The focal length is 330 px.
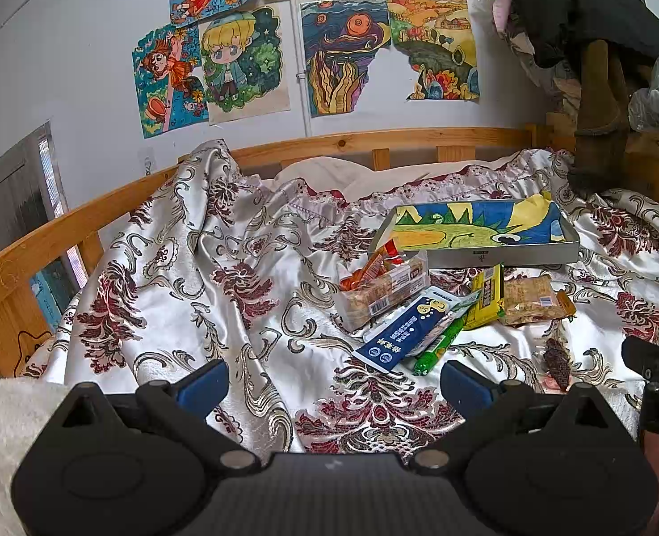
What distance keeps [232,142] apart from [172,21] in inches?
19.77

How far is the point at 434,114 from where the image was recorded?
89.0cm

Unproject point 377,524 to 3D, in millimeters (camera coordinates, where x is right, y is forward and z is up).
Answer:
(7, 41, -41)

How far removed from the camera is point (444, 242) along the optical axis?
0.591 m

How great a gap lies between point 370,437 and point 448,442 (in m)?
0.215

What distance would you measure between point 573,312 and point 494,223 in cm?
32.6

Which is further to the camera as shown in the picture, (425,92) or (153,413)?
(425,92)

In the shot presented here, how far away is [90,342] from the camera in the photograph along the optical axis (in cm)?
28.5

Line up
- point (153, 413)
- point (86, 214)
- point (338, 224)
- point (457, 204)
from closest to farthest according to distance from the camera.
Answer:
point (153, 413) < point (86, 214) < point (457, 204) < point (338, 224)

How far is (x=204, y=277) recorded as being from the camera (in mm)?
489

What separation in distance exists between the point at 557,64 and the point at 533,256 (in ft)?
1.809

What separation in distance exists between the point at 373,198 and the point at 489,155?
0.404 m

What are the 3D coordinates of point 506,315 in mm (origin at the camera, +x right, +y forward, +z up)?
(215, 359, -56)

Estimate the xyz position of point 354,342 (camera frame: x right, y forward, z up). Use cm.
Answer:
(2.7, 36.4, -8.3)

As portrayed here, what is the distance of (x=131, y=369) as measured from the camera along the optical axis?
238 millimetres

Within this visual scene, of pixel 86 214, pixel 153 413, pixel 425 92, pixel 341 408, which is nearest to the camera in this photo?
pixel 153 413

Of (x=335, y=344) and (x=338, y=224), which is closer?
(x=335, y=344)

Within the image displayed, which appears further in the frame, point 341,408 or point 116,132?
point 116,132

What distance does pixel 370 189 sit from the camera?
2.761 feet

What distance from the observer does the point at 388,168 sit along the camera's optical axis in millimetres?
905

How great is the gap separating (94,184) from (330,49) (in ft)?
3.137

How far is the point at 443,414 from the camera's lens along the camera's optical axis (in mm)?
260

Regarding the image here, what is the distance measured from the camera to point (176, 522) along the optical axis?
0.037m
